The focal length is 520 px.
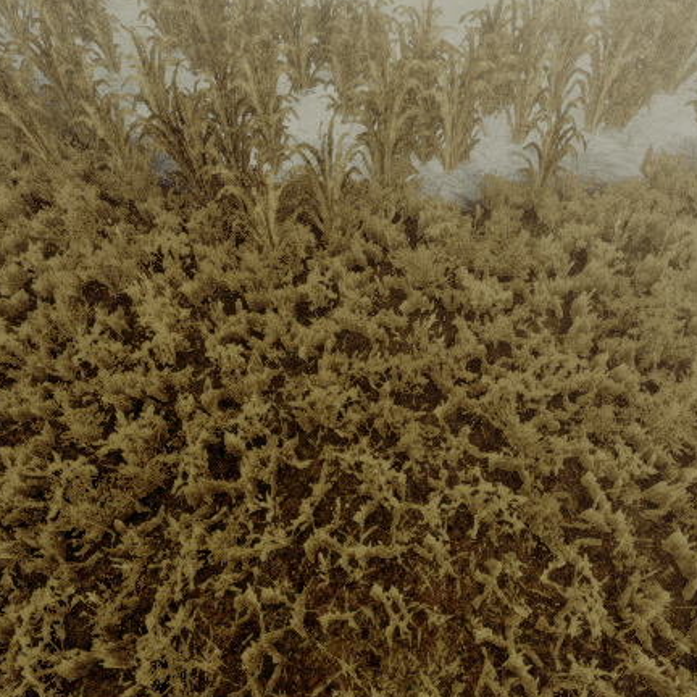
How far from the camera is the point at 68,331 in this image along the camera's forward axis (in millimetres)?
5884

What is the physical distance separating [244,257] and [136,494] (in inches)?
99.6

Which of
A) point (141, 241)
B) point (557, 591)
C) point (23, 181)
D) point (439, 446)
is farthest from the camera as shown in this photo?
point (23, 181)

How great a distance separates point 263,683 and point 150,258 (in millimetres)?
4326

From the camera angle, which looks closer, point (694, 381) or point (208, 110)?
point (694, 381)

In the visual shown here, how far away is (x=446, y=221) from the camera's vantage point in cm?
634

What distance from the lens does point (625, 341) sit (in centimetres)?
528

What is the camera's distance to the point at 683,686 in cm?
389

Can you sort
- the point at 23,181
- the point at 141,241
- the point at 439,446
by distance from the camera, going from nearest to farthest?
1. the point at 439,446
2. the point at 141,241
3. the point at 23,181

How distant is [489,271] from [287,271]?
8.04 feet

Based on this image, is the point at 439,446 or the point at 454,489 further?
the point at 439,446

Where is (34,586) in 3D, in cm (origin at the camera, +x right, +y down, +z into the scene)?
(-263, 196, 482)

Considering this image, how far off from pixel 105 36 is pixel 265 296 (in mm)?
6010

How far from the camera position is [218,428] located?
17.0 feet

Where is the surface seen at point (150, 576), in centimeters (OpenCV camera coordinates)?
(-166, 190, 478)

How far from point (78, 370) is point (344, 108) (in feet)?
17.2

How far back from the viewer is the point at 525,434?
15.2ft

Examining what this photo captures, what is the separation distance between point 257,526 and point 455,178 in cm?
522

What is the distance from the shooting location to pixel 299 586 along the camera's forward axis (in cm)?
466

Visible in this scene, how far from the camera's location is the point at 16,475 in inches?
197

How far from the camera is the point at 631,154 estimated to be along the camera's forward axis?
7.26 meters

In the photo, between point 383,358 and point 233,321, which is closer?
point 383,358

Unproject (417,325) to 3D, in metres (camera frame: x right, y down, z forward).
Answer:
(0.77, -0.29, 5.63)
